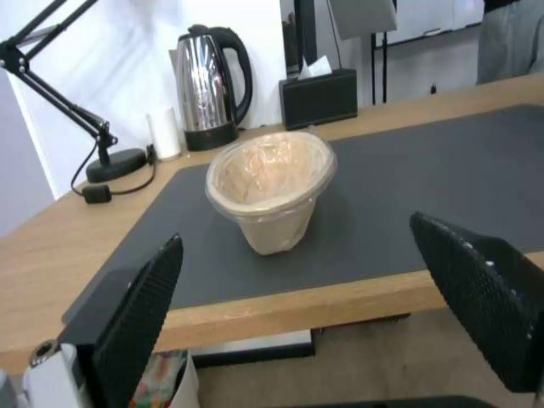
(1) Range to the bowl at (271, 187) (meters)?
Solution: 0.378 meters
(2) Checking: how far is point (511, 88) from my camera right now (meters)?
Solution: 0.710 meters
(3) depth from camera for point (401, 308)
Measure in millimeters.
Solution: 236 millimeters
